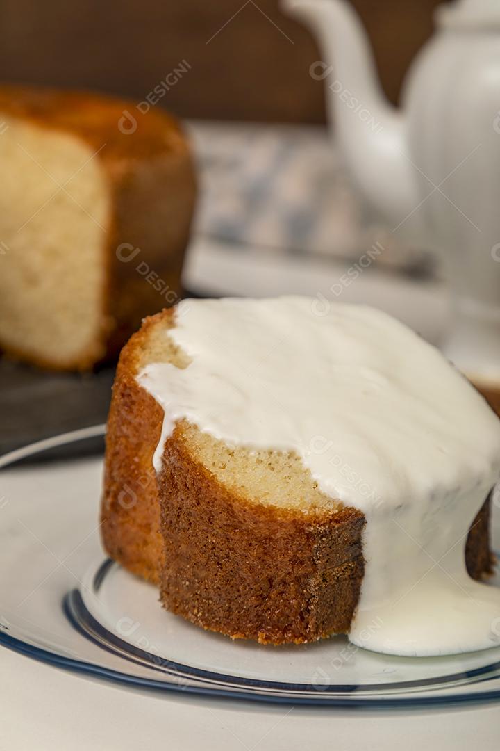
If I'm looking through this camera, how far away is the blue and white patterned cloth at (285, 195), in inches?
39 in

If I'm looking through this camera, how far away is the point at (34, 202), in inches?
32 in

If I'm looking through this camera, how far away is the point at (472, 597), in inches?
23 in

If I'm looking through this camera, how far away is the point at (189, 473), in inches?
23 in

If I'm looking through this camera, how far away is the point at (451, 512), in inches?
23 in

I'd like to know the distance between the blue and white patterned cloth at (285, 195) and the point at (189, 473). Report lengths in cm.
44 cm

